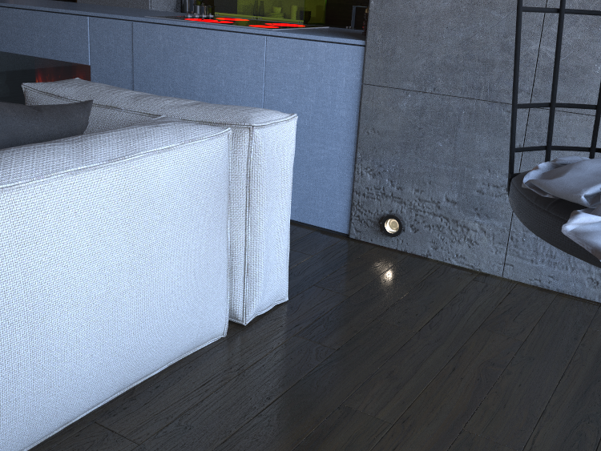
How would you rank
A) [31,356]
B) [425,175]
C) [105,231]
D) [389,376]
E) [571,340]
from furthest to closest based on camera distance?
1. [425,175]
2. [571,340]
3. [389,376]
4. [105,231]
5. [31,356]

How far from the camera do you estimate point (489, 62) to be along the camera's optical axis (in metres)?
2.59

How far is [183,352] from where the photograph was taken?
80.4 inches

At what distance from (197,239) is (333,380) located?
548mm

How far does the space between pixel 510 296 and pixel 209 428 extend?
1.34 meters

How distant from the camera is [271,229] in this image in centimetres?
225

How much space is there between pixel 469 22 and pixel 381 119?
1.68 feet

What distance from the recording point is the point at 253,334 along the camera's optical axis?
2220 mm

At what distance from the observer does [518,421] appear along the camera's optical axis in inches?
73.3

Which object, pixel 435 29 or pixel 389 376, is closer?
pixel 389 376

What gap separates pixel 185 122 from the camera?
1992 millimetres

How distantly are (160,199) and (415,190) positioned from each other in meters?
1.37

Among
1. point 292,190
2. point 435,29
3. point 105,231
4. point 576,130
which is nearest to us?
point 105,231

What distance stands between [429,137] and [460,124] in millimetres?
134

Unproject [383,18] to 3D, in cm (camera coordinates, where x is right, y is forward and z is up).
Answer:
(32, 276, 81)

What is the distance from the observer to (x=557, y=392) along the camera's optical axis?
6.61 ft

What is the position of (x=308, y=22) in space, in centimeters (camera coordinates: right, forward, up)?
(7, 600, 173)

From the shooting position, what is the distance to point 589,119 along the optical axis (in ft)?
8.06

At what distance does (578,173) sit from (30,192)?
3.50 ft

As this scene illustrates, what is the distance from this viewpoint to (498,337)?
230 cm

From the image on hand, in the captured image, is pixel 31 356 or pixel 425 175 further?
pixel 425 175

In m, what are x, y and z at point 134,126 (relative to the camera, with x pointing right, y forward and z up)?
(-0.44, 1.88, 0.27)

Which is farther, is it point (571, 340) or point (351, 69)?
point (351, 69)
